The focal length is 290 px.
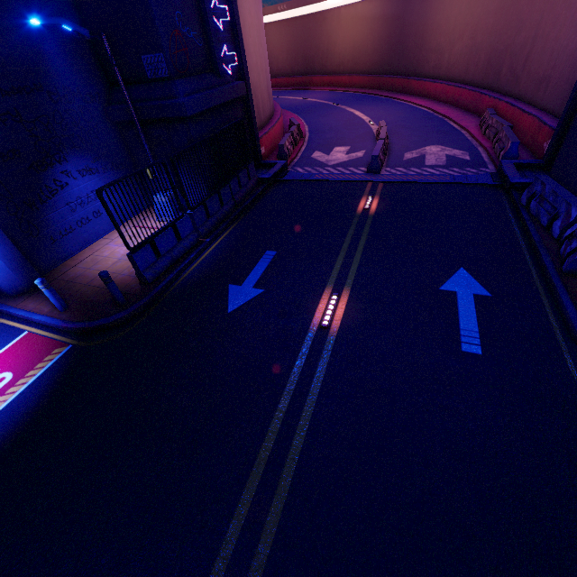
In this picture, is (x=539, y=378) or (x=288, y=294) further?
(x=288, y=294)

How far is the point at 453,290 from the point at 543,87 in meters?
14.1

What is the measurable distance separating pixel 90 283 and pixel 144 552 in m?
7.50

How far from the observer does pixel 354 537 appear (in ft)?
12.8

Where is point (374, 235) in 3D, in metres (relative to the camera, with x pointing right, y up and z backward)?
(2.86, 1.75, -9.59)

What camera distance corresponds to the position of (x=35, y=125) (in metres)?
8.86

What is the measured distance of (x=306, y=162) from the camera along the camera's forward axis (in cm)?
1616

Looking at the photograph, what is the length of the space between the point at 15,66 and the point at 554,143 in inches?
715

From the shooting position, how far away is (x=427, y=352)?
19.5 feet

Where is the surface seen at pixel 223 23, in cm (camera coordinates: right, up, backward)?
(-264, 1068, -1165)

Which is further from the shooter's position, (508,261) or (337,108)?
(337,108)

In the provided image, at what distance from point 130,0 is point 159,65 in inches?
64.0

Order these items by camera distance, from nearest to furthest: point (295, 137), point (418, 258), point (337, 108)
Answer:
1. point (418, 258)
2. point (295, 137)
3. point (337, 108)

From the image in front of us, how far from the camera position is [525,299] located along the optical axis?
6.75m

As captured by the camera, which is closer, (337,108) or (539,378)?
(539,378)

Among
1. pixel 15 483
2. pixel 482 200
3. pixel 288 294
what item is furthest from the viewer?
pixel 482 200

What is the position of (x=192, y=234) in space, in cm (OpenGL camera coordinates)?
(-331, 185, -995)

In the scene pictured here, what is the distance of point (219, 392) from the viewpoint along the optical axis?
19.0 feet

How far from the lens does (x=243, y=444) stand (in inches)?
196

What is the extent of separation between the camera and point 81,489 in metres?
4.73

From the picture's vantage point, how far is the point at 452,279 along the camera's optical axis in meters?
7.55

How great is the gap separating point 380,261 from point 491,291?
2841mm

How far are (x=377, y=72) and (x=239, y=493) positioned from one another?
40.4 meters
